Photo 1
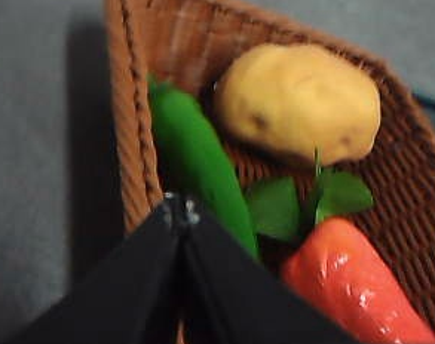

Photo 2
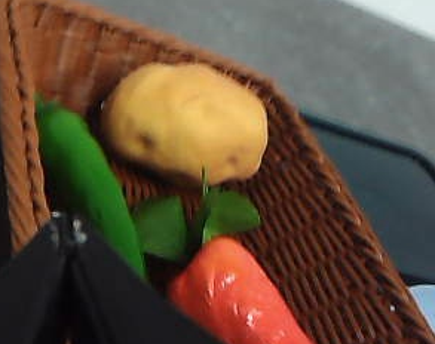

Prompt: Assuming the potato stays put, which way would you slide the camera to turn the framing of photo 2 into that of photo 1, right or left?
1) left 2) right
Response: 1

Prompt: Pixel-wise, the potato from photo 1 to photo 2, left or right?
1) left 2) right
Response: 1

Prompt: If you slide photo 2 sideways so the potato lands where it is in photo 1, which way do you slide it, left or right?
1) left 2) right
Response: 2

